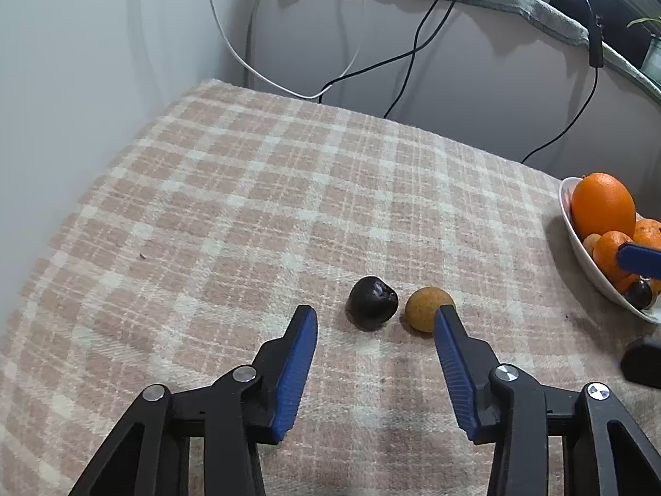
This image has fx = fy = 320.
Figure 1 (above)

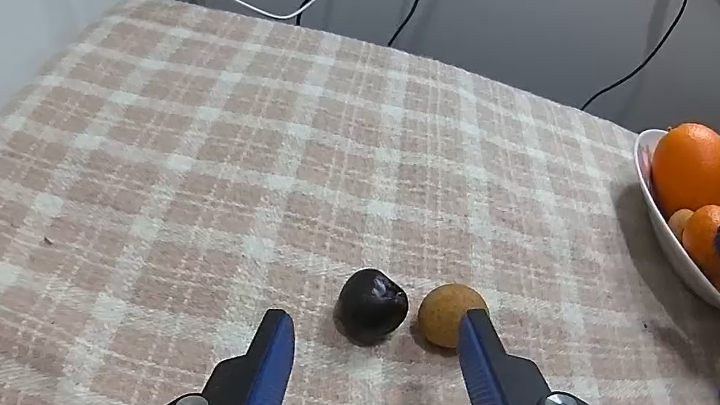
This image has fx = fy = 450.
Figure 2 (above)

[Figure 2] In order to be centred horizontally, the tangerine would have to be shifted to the left.
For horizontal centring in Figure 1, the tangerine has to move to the left.
